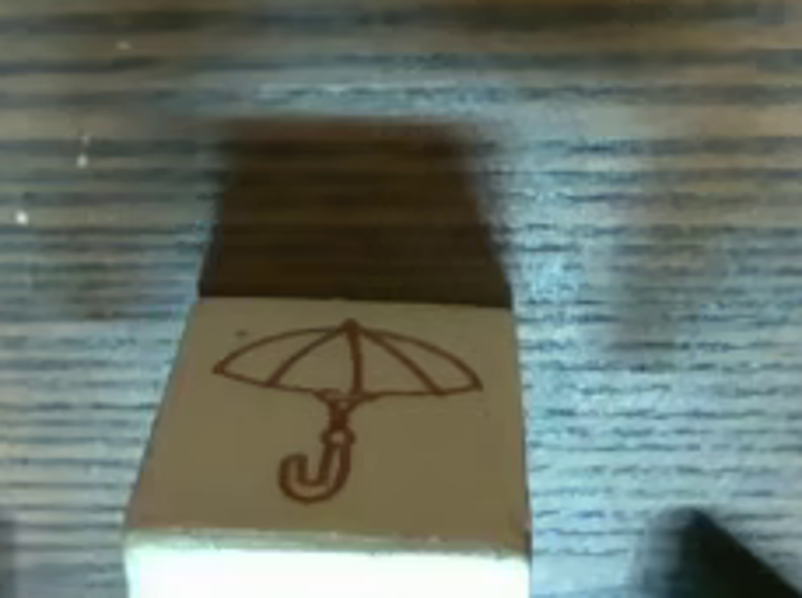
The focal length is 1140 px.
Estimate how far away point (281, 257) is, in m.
0.107
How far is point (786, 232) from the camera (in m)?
0.102
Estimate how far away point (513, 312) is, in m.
0.107
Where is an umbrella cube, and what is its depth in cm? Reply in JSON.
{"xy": [330, 501], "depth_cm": 8.5}
